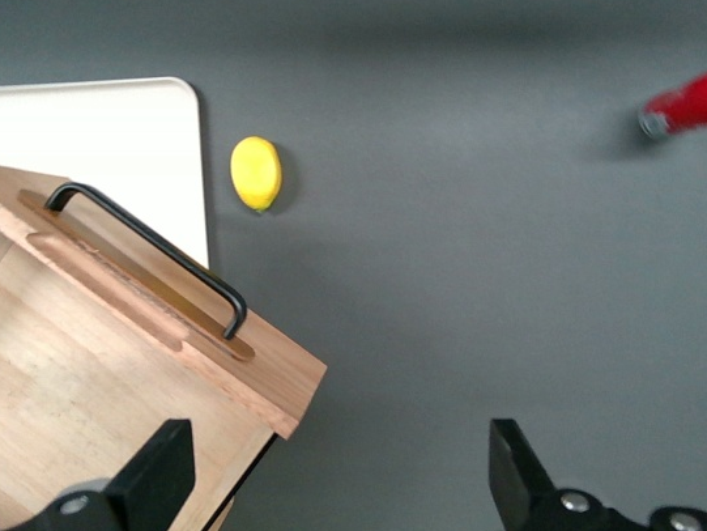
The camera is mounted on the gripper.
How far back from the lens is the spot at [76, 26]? around 24.0 inches
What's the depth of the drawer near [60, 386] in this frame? around 14.6 inches
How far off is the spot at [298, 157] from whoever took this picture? around 24.1 inches
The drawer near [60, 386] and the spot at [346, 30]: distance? around 18.7 inches
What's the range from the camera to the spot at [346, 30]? around 23.3 inches
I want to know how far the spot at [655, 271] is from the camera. around 23.5 inches
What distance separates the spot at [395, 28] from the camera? around 23.1 inches
